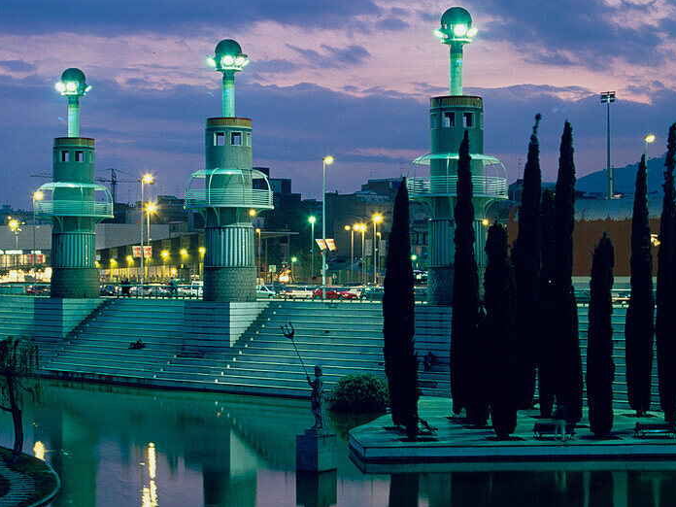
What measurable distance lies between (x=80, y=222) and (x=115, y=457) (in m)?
32.2

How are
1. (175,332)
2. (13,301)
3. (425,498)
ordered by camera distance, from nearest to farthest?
1. (425,498)
2. (175,332)
3. (13,301)

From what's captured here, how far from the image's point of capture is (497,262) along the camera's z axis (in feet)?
111

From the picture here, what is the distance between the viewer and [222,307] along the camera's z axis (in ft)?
174

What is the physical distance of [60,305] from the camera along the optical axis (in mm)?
61489

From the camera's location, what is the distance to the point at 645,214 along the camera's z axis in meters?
36.0

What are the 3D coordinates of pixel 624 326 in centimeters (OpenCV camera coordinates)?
(1152, 295, 4268)

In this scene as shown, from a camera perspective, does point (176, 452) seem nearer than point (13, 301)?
Yes

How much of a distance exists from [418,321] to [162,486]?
2085cm

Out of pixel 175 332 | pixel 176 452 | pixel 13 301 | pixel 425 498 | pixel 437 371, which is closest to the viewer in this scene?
pixel 425 498

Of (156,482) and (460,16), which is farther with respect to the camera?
(460,16)

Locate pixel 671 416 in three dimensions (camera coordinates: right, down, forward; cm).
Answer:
(1056, 515, 3356)

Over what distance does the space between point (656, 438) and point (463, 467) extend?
6.41 metres

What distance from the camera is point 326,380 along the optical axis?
45.3 metres

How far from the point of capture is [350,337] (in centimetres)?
4877

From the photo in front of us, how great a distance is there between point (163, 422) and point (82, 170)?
27.3m

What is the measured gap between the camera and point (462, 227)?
1368 inches

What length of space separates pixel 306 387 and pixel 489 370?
14609mm

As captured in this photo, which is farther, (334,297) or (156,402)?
(334,297)

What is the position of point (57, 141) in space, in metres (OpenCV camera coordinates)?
(-16.79, -6.72, 63.10)

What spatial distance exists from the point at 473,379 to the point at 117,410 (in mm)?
16596

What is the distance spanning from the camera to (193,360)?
171ft

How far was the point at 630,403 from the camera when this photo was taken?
121 feet
